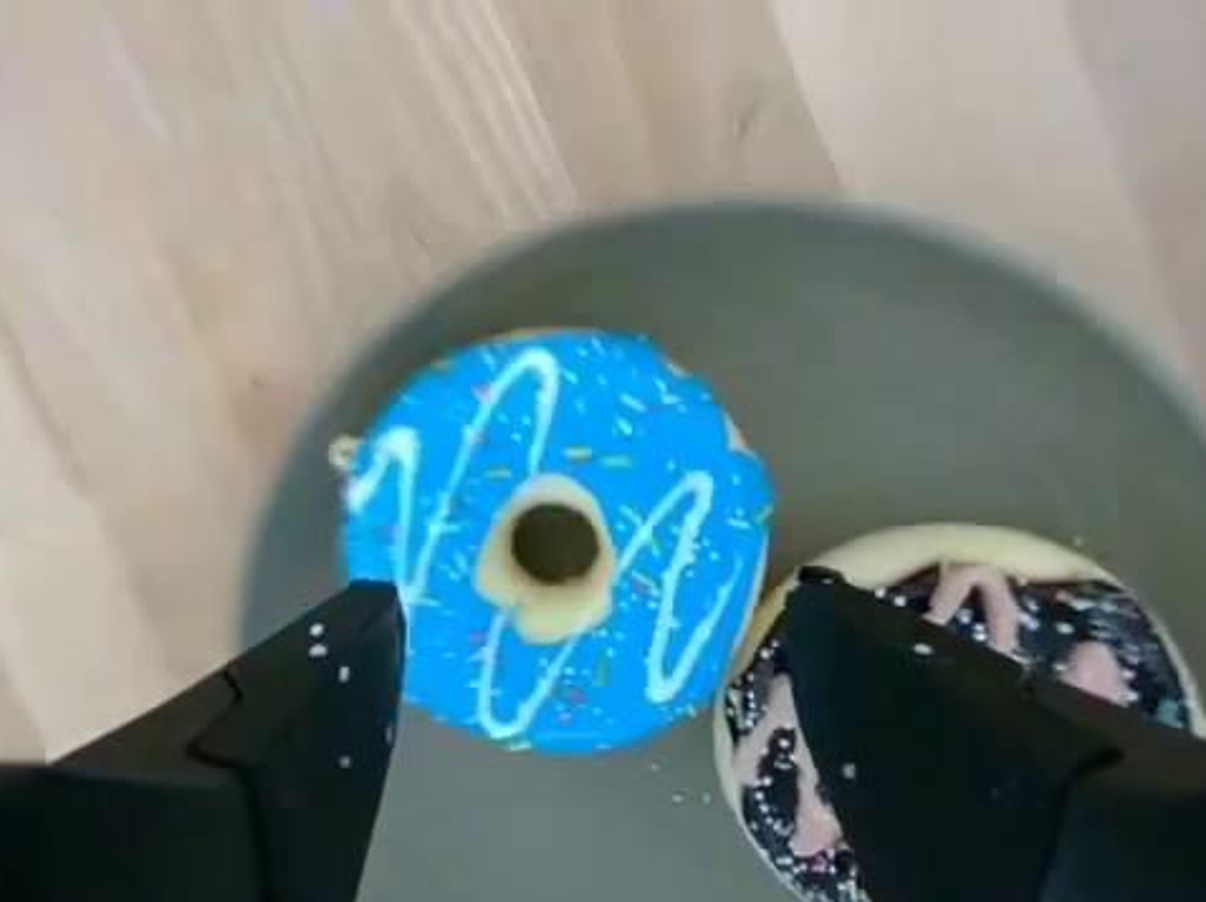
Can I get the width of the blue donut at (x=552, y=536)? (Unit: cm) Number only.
8.3

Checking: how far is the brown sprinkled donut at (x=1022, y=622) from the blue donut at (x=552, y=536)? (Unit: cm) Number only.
8.7

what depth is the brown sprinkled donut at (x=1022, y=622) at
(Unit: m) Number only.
0.147

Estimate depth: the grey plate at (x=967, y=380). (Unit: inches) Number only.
6.3

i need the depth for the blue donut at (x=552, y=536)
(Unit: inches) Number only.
6.3

